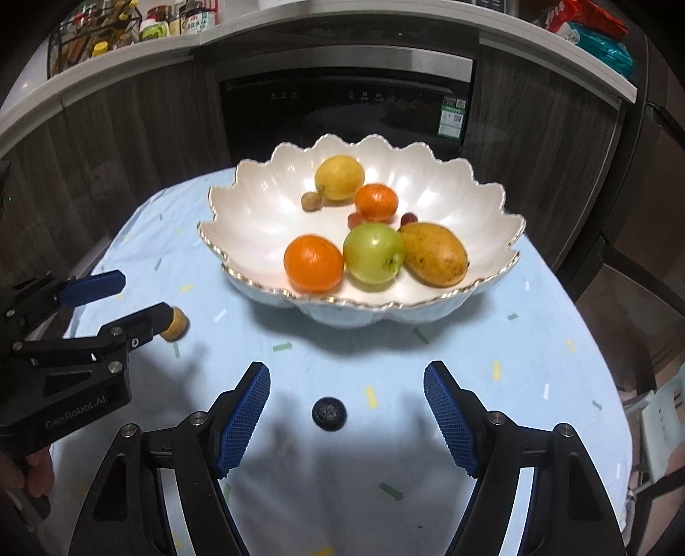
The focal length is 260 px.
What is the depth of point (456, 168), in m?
0.261
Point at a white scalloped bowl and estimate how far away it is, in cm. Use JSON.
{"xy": [260, 215], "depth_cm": 25.4}
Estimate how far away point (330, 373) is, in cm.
17.1
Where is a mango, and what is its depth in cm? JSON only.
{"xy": [436, 257], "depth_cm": 19.1}
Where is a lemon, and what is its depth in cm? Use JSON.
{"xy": [338, 176], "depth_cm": 26.2}
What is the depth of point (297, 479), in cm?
12.3
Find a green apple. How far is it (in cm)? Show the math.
Location: (372, 249)
Opposite edges: (360, 225), (388, 280)
Apparent size = sqrt((388 - 360)^2 + (280 - 225)^2) = 62 px
Real size ≈ 4.6 cm
Depth = focal length * real size / apparent size = 260 * 4.6 / 62 = 19.3 cm
